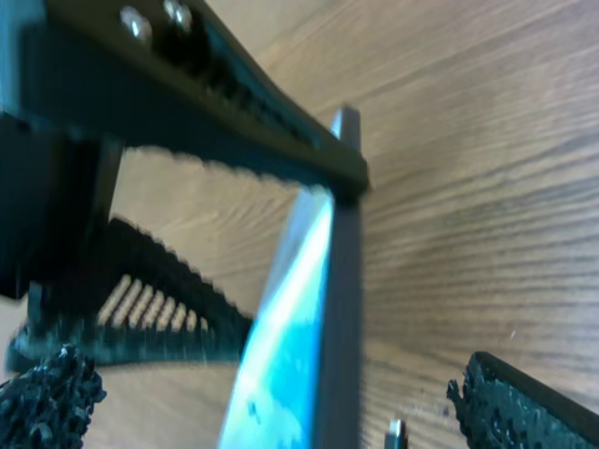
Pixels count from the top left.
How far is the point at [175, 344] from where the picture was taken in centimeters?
13.1
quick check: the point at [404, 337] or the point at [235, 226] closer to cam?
point at [404, 337]
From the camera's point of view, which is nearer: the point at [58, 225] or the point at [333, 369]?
point at [333, 369]
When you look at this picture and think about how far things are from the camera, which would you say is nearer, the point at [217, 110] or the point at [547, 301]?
point at [217, 110]
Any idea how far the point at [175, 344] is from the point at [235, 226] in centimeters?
31.3
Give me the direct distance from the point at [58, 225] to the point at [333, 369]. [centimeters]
10.9
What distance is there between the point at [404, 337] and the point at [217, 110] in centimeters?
20.6
